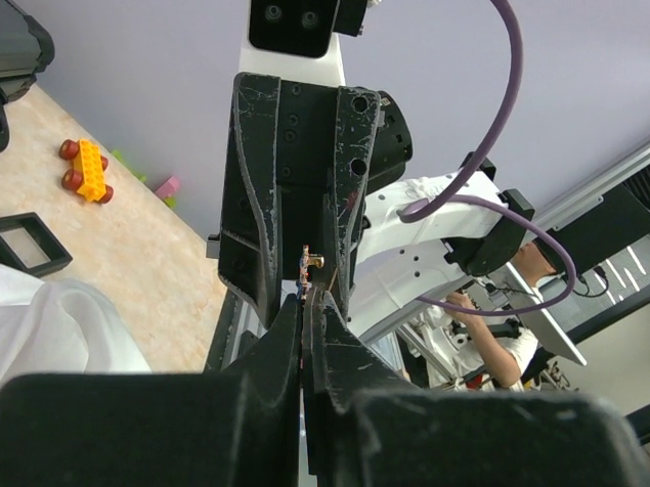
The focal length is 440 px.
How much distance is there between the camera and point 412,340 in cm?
152.4

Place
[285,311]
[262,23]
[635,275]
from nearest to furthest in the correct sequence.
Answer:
[285,311] < [262,23] < [635,275]

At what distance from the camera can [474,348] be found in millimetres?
1617

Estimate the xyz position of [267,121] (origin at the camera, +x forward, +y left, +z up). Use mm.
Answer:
(207, 27, 57)

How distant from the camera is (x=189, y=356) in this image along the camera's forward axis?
57.9cm

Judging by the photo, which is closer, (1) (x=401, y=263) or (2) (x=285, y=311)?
(2) (x=285, y=311)

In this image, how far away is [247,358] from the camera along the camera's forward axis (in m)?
0.090

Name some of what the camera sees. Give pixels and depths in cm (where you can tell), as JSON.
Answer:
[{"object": "brooch", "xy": [311, 260]}, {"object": "table", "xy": [145, 274], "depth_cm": 60.8}, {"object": "black square tray", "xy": [24, 245], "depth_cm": 46.7}]

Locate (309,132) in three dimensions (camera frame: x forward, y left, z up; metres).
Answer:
(0.226, 0.008, 0.057)

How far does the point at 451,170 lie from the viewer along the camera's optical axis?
0.839 meters

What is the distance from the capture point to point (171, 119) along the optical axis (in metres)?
0.777

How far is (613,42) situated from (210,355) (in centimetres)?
82.6

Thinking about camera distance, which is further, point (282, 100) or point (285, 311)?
point (282, 100)

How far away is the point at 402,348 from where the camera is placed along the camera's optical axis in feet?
5.047

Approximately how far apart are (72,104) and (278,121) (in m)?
0.703

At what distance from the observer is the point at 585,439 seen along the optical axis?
3.2 cm

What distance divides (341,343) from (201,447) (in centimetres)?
7.1

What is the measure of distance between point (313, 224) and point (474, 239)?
317mm
